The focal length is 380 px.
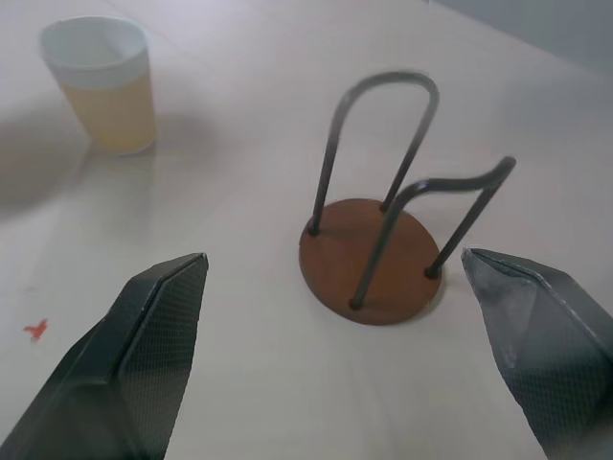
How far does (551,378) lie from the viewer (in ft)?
0.227

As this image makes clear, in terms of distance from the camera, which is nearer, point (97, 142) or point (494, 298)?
point (494, 298)

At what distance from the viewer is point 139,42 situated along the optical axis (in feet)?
0.935

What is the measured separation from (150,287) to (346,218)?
0.745 feet

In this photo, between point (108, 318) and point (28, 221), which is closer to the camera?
point (108, 318)

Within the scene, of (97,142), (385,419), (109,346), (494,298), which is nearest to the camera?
(109,346)

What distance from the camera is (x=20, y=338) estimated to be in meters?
0.217

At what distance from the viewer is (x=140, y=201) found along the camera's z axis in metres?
0.292

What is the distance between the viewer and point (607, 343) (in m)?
0.060

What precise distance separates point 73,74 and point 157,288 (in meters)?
0.252

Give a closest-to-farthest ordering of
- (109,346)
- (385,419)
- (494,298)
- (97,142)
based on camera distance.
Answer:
1. (109,346)
2. (494,298)
3. (385,419)
4. (97,142)

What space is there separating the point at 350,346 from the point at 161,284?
18.2cm

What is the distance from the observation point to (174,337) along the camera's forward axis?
0.076 meters

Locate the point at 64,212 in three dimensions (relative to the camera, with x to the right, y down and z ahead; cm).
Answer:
(-17.6, -1.3, 27.9)

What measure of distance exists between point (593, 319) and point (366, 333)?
186 millimetres

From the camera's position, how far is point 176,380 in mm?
77

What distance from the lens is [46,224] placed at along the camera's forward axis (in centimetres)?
27.1

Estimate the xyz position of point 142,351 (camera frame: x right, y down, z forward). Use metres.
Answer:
(-0.027, 0.020, 0.063)

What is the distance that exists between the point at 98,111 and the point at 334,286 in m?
0.218

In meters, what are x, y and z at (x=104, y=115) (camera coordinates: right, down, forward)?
(-0.150, -0.087, 0.285)

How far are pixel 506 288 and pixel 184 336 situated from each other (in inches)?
2.81

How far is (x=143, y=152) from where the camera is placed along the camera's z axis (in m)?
0.324

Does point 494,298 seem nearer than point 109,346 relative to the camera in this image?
No
